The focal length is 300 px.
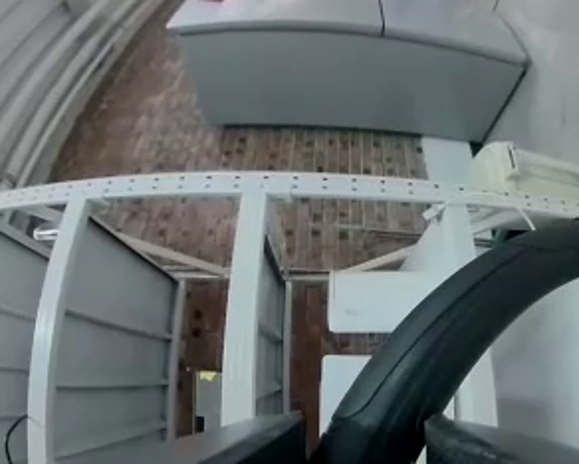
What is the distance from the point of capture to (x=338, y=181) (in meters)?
0.611

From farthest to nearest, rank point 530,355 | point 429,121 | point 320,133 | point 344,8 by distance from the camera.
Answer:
point 320,133 → point 429,121 → point 344,8 → point 530,355

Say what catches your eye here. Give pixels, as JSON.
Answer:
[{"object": "curved handle", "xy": [447, 306]}]

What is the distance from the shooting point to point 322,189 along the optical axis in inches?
23.85

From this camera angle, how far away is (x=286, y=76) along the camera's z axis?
128.3 cm

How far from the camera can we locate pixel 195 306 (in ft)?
3.956

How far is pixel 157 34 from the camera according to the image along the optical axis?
2.268 metres

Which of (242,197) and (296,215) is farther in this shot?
(296,215)

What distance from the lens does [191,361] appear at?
3.631 feet

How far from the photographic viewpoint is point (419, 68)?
112.9 centimetres

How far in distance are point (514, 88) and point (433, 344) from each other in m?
1.578

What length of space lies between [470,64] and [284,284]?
1.198 m

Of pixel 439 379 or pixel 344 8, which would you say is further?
pixel 344 8

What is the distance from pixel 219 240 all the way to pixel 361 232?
2.053ft

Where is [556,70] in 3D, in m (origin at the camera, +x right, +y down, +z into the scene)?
(0.966, -0.677, 0.804)

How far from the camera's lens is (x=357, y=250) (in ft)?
4.103

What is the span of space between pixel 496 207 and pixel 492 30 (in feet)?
3.559

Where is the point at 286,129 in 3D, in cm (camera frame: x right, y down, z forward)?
(-2.8, -54.4, 160.4)
